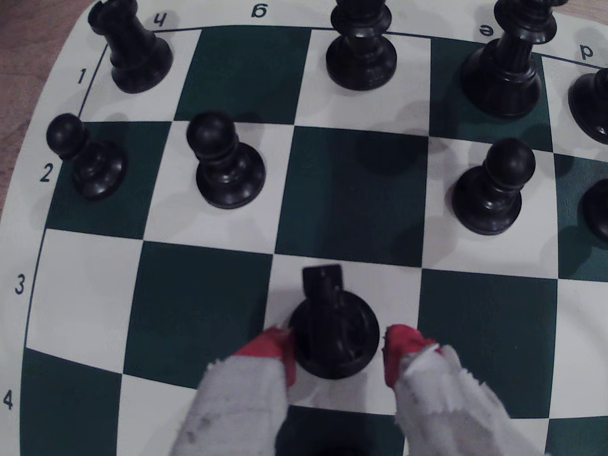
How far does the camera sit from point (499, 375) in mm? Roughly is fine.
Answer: 119
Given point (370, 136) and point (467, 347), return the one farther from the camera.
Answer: point (370, 136)
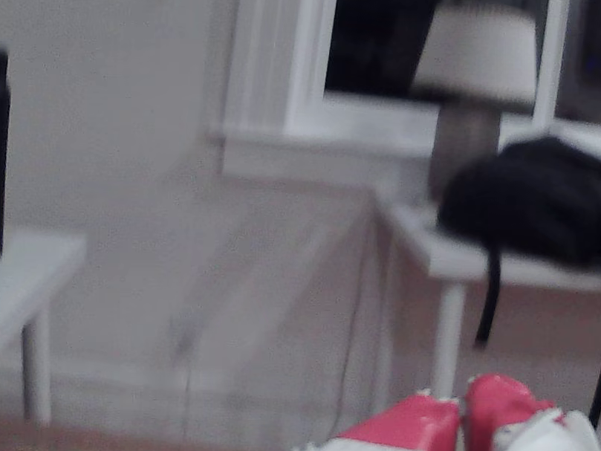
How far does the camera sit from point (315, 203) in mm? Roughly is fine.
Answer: 1565
